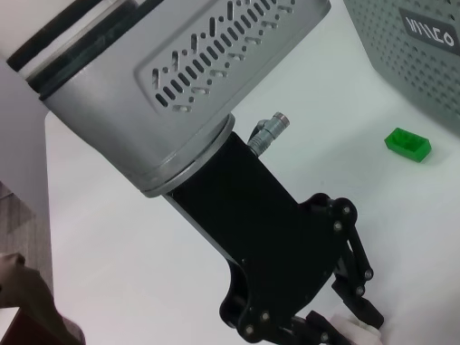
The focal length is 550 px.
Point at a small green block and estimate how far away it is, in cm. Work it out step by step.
Location: (401, 141)
Edge pixels: (403, 156), (412, 133)
Size in the image = √((412 - 403)² + (156 - 133)²) = 25 px
Real size ≈ 1.8 cm
Depth = focal length · real size / size in the image = 550 · 1.8 / 25 = 39.6 cm
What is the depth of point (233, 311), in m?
0.237
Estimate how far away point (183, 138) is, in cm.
19.5
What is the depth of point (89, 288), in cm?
44.4
